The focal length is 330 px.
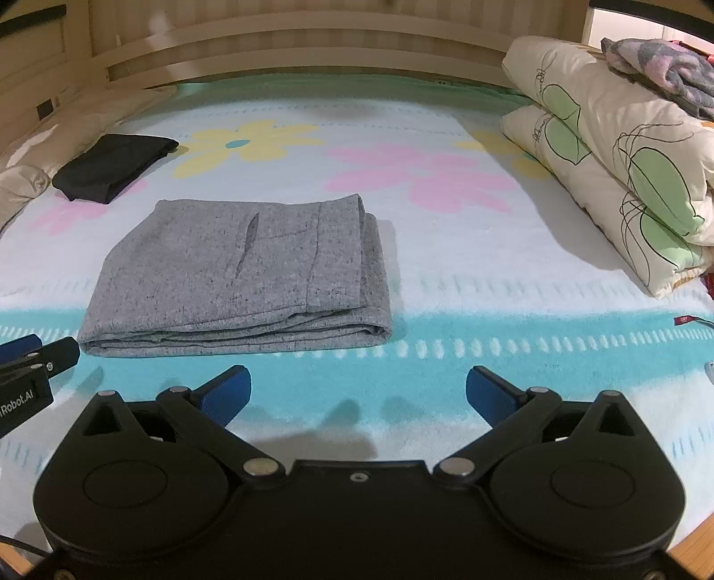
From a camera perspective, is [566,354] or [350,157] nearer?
[566,354]

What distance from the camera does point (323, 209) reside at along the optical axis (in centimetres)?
31.7

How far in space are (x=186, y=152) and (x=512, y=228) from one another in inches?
25.04

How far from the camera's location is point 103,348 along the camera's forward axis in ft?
0.813

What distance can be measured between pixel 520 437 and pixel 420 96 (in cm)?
107.9

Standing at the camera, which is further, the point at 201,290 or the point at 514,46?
the point at 514,46

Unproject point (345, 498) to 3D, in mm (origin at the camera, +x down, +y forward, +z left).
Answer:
(35, 50, 3)

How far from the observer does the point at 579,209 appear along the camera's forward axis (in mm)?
488

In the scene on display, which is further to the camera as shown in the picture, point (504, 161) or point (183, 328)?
point (504, 161)

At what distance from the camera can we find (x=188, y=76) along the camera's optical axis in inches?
37.37

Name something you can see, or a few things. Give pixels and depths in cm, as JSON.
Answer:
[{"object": "rolled quilt", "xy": [616, 152], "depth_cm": 34.5}, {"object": "folded black garment", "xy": [112, 167], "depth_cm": 48.3}]

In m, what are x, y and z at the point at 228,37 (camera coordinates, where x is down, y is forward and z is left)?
(-0.964, 0.886, 0.495)

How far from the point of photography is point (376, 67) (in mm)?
1012

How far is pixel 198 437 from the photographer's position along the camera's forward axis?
0.063m

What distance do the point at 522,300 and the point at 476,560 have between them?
1.111 feet

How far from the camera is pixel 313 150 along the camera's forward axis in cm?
57.3

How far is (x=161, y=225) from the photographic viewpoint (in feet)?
1.018

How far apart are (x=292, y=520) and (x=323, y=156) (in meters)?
0.584
